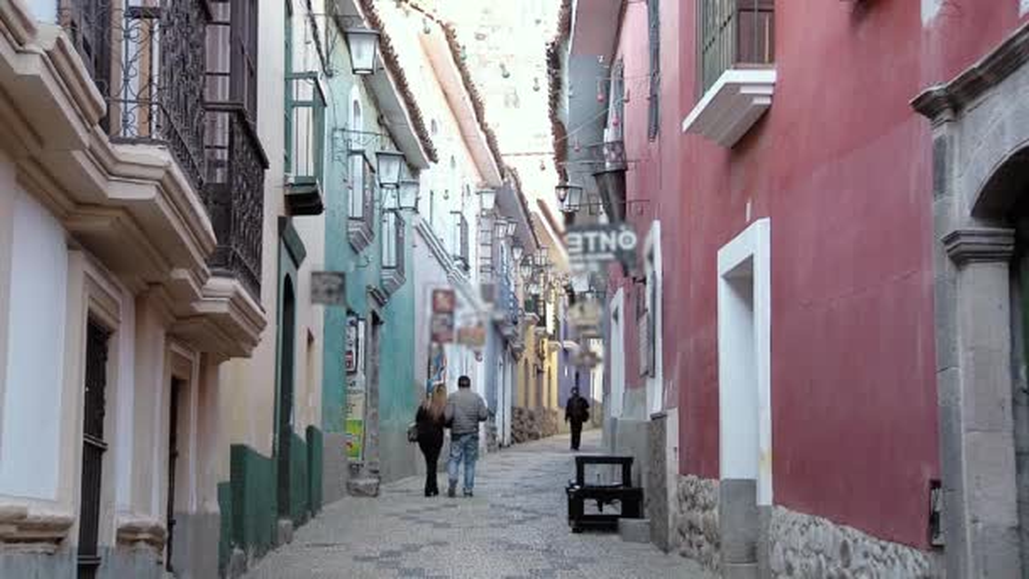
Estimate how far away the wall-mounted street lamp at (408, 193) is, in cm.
1609.4
